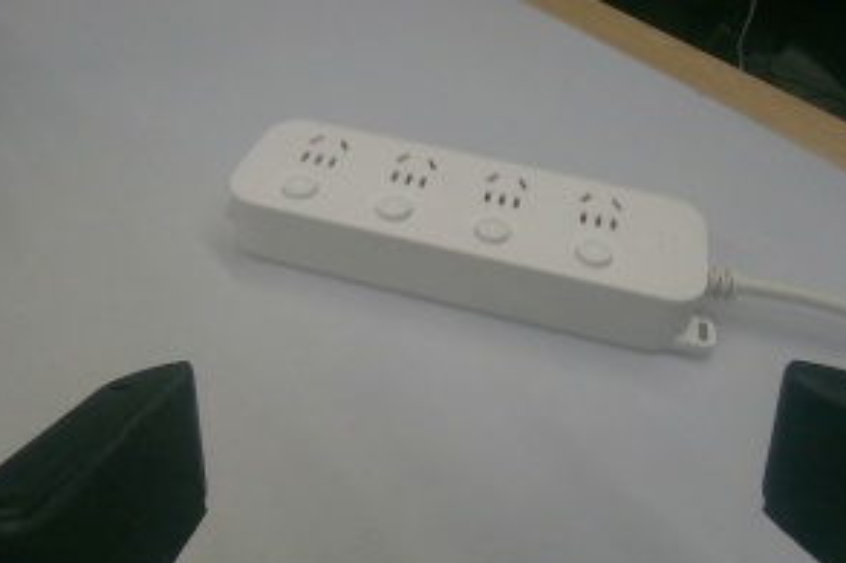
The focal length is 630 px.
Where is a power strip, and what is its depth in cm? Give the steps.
Location: (547, 249)
Edges: (232, 179), (705, 284)
Apparent span = sqrt((705 - 232)^2 + (284 - 179)^2) = 485 px
True span: about 19.9 cm
Distance = focal length * true span / apparent span = 630 * 19.9 / 485 = 25.8 cm
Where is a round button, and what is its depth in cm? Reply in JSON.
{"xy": [593, 252], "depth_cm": 25.0}
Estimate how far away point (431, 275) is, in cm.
26.2
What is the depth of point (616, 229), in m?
0.26
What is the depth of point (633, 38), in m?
0.49
